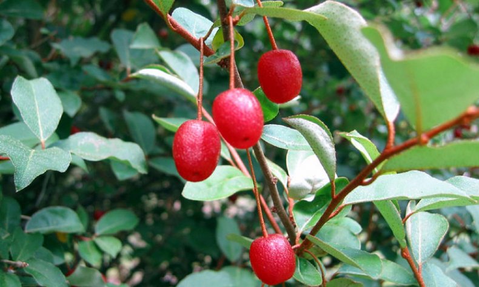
- Looking at the picture, what's the actual width of the berry stem at 256,195 in m? Just the number.
= 0.001
- In this image, is the oval red fruit at 196,150 narrower than 0.03 m? Reply YES or NO.
= YES
- Compute the norm of the vector from the berry stem at 256,195 to the green leaf at 403,189. Answer in m. Just the number.
= 0.038
- Tell me the actual length of the berry stem at 256,195. Answer in m. Just the number.
= 0.024
- Determine whether the plant stem at 274,193 or the oval red fruit at 196,150 is closer to the camera.
= oval red fruit
- I'm about to grab the plant stem at 274,193. How wide is it in m? Just the number.
= 0.002
